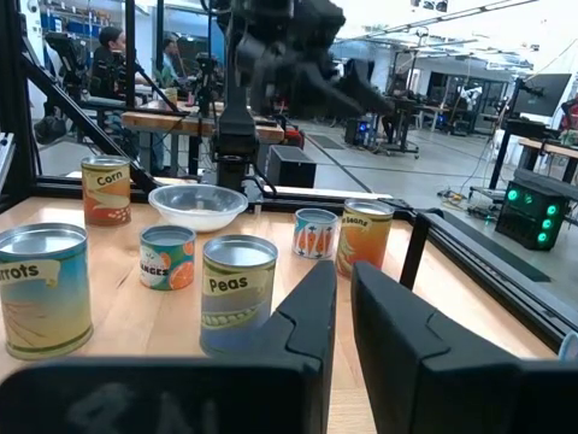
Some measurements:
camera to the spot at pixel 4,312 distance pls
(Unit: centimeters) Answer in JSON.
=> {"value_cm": 33.0}
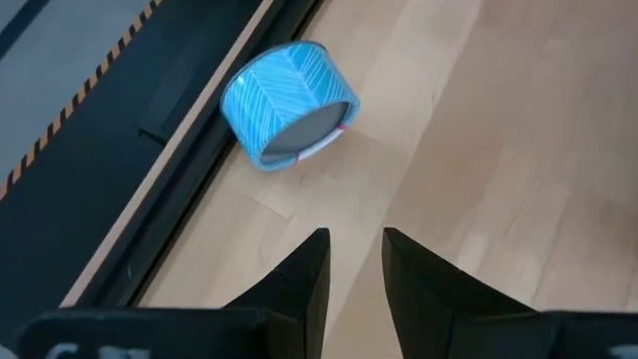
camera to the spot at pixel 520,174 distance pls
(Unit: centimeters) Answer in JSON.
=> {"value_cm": 19.6}
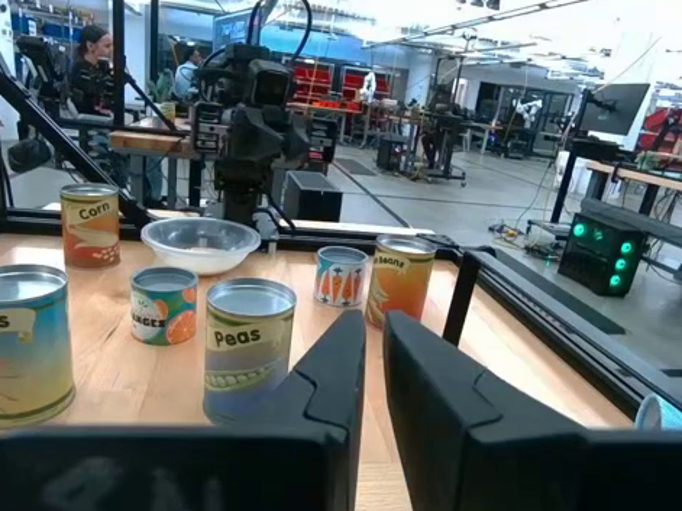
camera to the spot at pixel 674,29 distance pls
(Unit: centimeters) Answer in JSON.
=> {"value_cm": 436.6}
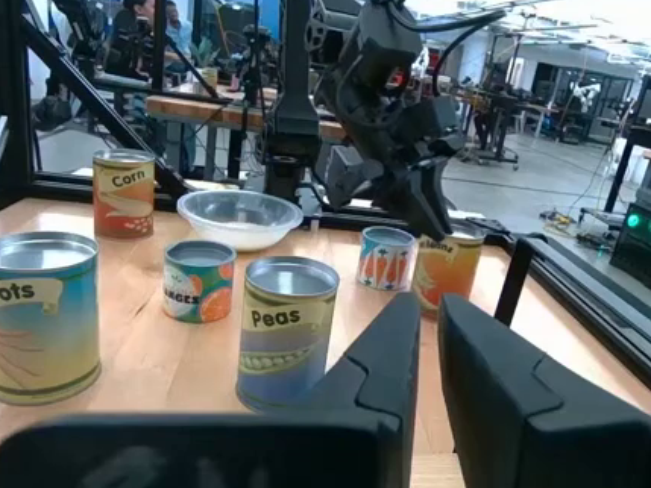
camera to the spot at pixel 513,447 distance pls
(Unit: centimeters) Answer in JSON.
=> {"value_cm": 6.4}
